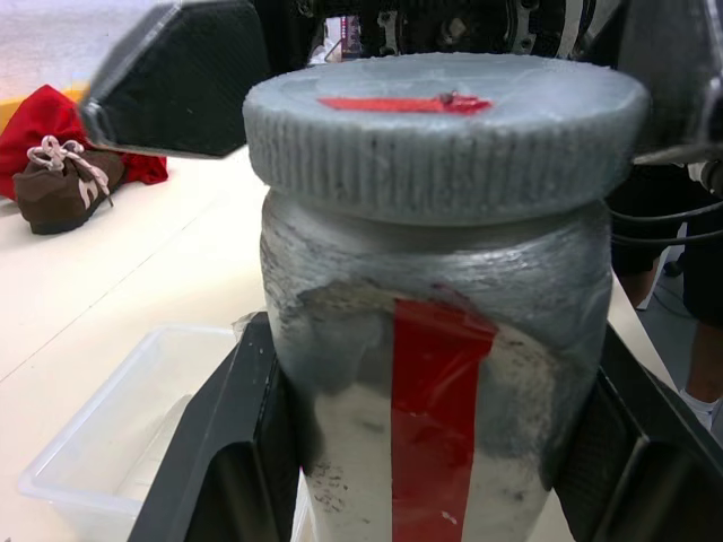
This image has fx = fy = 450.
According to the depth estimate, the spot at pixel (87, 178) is 18.7 inches from the camera.
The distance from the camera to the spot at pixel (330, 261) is 2.2 inches.
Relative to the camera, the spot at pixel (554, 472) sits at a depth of 2.7 inches.
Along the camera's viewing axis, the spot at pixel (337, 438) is 2.6 inches out.
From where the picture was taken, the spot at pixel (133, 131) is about 2.6 inches away.
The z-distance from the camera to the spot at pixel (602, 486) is 2.4 inches.
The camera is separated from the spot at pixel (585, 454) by 2.6 inches.
